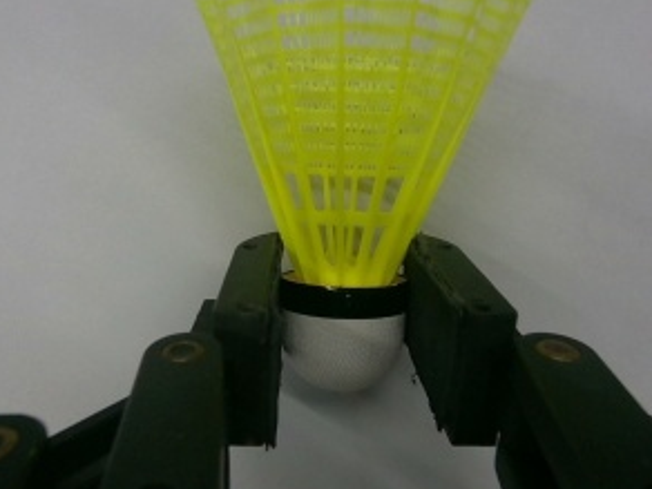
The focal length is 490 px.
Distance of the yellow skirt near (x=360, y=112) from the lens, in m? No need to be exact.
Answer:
0.08 metres.
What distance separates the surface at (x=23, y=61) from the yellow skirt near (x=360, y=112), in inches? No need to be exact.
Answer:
4 inches.
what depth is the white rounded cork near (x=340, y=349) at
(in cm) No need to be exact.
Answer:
9 centimetres.
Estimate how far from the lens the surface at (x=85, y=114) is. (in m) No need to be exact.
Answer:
0.12 metres.
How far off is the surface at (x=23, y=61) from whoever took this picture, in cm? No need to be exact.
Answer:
12 centimetres.
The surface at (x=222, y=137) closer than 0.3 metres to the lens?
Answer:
Yes.
